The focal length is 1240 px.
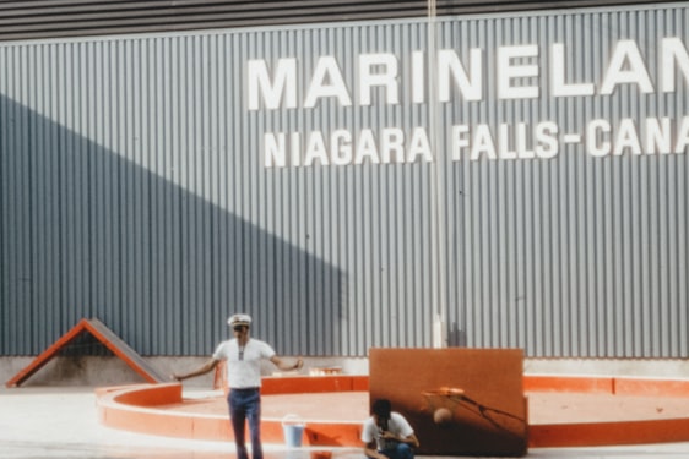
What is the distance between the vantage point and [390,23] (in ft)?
74.6

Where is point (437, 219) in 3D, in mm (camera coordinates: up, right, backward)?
(174, 1650, -22464)

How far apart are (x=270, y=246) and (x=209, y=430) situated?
30.3 ft

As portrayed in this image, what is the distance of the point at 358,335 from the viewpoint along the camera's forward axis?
74.2ft

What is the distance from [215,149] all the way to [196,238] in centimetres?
169

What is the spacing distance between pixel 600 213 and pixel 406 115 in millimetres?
3835

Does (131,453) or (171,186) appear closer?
(131,453)

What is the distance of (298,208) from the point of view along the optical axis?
2288 cm

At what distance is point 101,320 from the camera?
23.2 metres

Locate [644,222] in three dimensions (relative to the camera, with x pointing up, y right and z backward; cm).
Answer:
(12, 518, -2200)

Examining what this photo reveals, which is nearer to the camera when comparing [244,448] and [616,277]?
[244,448]

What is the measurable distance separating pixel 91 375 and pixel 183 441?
31.8ft

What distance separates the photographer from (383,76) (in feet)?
74.6

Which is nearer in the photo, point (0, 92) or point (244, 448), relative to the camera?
point (244, 448)

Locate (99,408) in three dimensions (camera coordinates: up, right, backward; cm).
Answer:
(-232, -316, -1579)

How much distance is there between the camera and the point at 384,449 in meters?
10.8

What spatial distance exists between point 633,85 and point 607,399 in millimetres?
5940

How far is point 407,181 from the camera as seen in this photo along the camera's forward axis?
74.2 feet

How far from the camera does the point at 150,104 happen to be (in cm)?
2334

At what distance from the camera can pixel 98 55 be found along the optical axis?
23472mm

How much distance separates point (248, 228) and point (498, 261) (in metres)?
4.60
